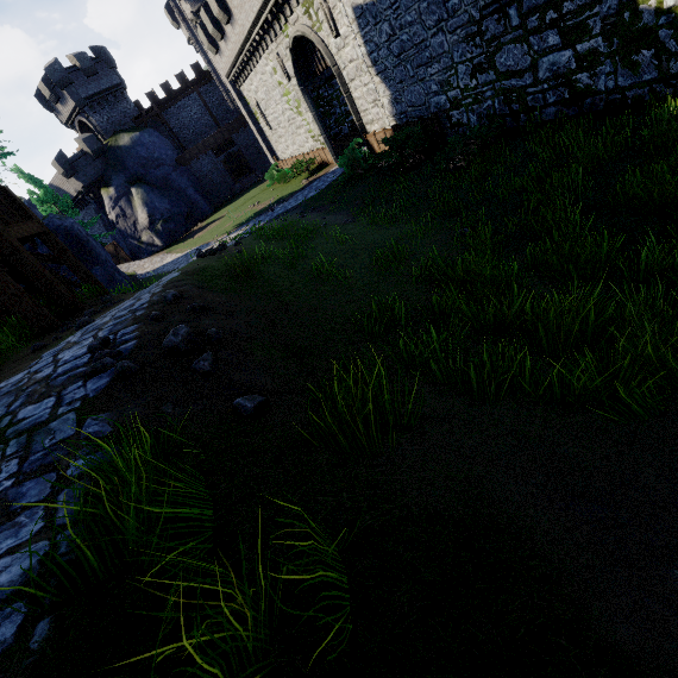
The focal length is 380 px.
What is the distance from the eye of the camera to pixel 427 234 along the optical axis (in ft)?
29.1

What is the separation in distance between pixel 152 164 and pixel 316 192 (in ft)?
86.0

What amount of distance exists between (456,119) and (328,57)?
26.4ft

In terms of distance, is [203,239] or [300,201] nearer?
[300,201]

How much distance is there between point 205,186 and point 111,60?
14.5 metres

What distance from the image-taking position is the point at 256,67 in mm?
26663

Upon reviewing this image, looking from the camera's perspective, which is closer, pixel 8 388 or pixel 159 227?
pixel 8 388

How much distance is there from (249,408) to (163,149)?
44.2 meters

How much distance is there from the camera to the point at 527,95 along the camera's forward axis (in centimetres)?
1169

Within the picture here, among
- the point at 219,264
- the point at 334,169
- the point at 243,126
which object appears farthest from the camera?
the point at 243,126

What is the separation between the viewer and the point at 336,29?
16.9 m

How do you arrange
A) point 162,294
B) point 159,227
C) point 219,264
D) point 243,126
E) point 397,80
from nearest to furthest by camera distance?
point 162,294 < point 219,264 < point 397,80 < point 159,227 < point 243,126

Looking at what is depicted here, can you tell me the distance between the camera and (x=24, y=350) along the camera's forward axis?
20.8ft

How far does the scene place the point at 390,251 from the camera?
27.4 feet

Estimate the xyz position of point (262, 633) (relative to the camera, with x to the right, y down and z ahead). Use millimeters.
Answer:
(-273, 1041, 1301)

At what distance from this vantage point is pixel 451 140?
12.4m

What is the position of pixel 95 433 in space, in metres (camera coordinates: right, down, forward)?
(-1.82, 0.71, 2.76)

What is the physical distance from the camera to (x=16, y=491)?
2402mm

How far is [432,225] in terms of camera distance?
9.42 metres

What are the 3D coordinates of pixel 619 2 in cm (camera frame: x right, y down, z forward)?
(603, -724, 867)

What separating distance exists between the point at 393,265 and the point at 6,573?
5928 millimetres

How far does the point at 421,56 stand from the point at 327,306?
43.6 feet
